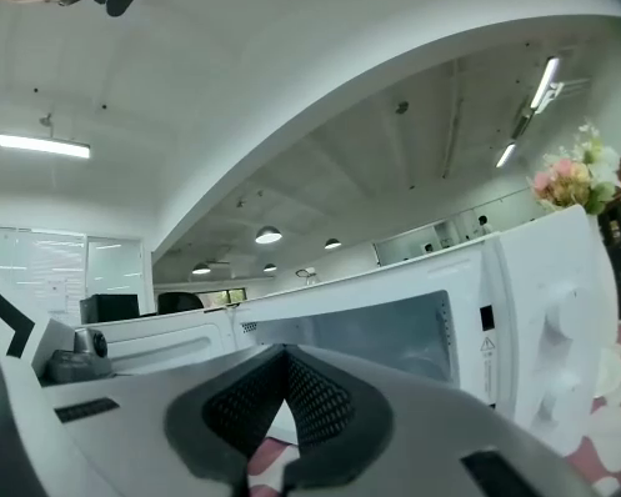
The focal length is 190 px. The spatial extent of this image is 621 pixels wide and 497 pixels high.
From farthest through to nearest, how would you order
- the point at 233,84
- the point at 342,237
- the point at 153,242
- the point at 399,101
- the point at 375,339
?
the point at 342,237
the point at 153,242
the point at 399,101
the point at 233,84
the point at 375,339

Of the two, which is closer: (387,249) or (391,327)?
(391,327)

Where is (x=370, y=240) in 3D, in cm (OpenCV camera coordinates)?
(166.8, -22.9, 518.5)

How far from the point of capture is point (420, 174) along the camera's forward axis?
13.707 feet

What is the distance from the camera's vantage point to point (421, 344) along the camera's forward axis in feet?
1.21

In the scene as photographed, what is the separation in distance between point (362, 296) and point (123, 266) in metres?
3.62

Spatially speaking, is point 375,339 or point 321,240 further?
point 321,240

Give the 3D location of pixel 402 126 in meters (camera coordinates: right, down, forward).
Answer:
(1.562, -2.002, 2.709)

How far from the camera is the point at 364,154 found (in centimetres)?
328.8

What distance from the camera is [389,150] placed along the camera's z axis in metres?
3.26

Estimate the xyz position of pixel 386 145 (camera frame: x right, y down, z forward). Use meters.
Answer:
(1.405, -1.856, 3.119)

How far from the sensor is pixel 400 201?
4.83 m

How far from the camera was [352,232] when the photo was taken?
537.7 cm

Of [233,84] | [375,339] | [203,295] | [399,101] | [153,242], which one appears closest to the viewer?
[375,339]

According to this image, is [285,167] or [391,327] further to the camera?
[285,167]

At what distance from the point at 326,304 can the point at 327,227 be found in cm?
554.9

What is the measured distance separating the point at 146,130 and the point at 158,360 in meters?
2.78

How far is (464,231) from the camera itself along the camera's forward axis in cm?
425.8

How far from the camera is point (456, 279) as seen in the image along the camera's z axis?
152mm

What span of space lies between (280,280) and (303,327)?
513.4cm

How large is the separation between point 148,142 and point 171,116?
53.0 centimetres

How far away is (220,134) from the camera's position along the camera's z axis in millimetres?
1616

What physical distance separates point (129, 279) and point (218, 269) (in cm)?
262.3
